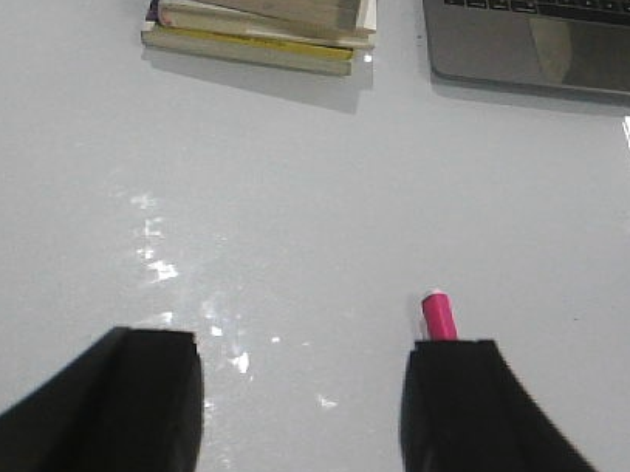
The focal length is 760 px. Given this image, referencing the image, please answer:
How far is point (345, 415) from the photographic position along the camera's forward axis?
0.39 meters

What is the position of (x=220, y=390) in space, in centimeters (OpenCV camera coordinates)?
(-4.8, 7.8, 38.8)

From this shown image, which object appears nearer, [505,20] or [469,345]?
[469,345]

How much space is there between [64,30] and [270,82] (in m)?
0.15

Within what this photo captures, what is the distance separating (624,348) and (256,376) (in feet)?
0.69

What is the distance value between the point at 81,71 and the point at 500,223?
0.30 meters

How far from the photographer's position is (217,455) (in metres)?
0.37

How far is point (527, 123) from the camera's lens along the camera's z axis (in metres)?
0.55

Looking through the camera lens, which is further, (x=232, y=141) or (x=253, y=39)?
(x=253, y=39)

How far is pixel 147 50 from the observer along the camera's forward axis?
0.55m

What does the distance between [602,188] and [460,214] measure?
109 millimetres

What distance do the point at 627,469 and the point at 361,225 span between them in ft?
0.64

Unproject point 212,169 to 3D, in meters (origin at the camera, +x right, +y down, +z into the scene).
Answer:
(-0.065, -0.042, 0.482)

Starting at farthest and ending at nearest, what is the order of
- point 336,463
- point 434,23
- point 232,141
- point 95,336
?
point 434,23
point 232,141
point 95,336
point 336,463

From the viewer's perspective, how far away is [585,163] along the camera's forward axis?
0.53 meters

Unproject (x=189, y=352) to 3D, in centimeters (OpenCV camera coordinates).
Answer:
(-1.8, 1.7, 11.2)

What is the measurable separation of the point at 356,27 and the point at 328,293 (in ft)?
0.68

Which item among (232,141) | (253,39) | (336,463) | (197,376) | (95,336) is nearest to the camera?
(197,376)

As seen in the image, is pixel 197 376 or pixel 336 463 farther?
pixel 336 463

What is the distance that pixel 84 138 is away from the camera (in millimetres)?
484

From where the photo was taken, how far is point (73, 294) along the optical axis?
1.350 feet

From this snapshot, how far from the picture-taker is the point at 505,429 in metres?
0.10

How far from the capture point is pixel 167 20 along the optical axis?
536 millimetres
